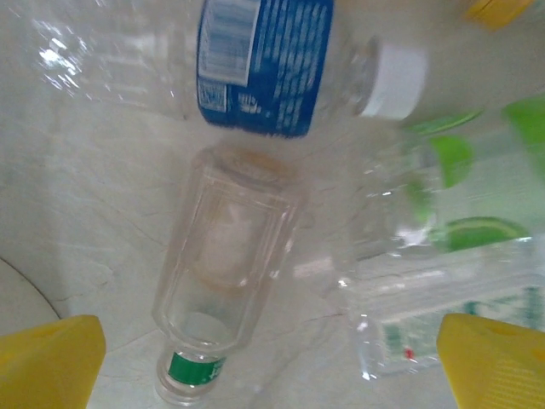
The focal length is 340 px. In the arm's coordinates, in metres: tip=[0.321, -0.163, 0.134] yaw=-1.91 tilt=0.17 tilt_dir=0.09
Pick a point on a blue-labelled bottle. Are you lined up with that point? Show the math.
Blue-labelled bottle: at (264, 64)
Spot straight below the gripper: (282, 209)
Offset right in the image ≈ -0.005 m
Offset up in the image ≈ 0.074 m
Image right, in the arm's axes = (cos(yaw), sin(yaw)) = (cos(-1.91), sin(-1.91)) = (-0.333, -0.943)
Image up, in the arm's axes = (-sin(yaw), cos(yaw)) = (0.943, -0.333)
Move = offset right × image right + offset up × image up = -0.005 × (-0.333, -0.943) + 0.074 × (0.943, -0.333) = (0.071, -0.020) m
New position = tip + move = (0.321, -0.163) + (0.071, -0.020) = (0.392, -0.183) m
Length of the move = √(0.071² + (-0.020)²) = 0.074 m
Lined up (within 0.02 m)? 0.074 ≥ 0.02, so no
